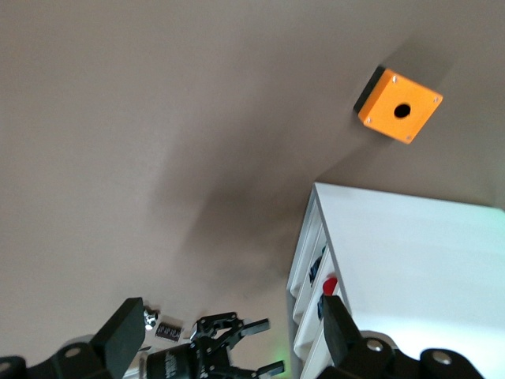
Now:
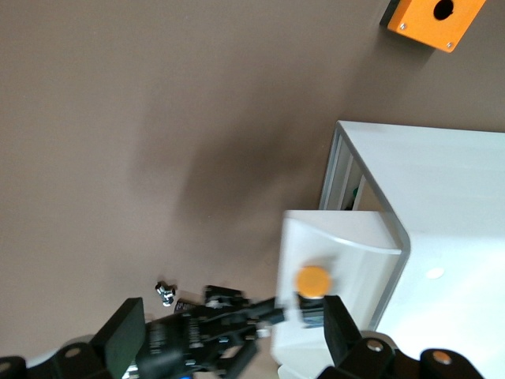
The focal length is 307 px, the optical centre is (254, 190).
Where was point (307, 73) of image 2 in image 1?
[289, 142]
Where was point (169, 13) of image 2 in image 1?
[171, 85]
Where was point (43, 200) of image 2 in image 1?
[42, 227]
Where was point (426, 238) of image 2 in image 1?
[366, 316]
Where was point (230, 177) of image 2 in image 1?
[215, 221]
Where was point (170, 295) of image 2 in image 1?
[153, 319]
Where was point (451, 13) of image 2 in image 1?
[408, 114]
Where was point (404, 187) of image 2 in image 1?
[357, 263]
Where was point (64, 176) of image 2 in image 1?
[63, 208]
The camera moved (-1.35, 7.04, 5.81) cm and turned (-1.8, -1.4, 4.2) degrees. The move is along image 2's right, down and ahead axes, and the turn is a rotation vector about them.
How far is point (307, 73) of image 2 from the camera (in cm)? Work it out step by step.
Match in image 1: (289, 142)
Lens distortion: small
Without the rotation = (289, 142) rotated by (1.8, 1.4, -4.2) degrees = (293, 129)
Shift in y = 129 - 73 = 56 px
Pixels from centre = 129 - 190 = -61 px
Depth = (focal length * move down - pixels from centre * move ahead) / shift = (307 * 7.04 - (-61) * 5.81) / 56 = (2161.28 - (-354.41)) / 56 = 2515.69 / 56 = 44.9 cm
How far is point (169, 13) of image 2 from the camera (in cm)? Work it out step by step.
Match in image 1: (171, 85)
Lens distortion: small
Without the rotation = (171, 85) rotated by (1.8, 1.4, -4.2) degrees = (170, 81)
Shift in y = 81 - 13 = 68 px
Pixels from centre = 81 - 190 = -109 px
Depth = (focal length * move down - pixels from centre * move ahead) / shift = (307 * 7.04 - (-109) * 5.81) / 68 = (2161.28 - (-633.29)) / 68 = 2794.57 / 68 = 41.1 cm
